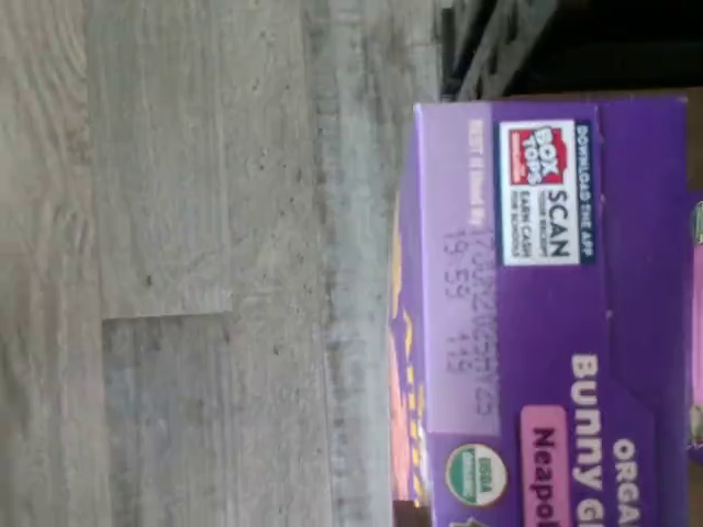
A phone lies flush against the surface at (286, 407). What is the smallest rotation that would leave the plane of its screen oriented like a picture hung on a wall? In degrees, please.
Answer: 90°
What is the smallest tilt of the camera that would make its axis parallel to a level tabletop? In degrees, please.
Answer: 88°
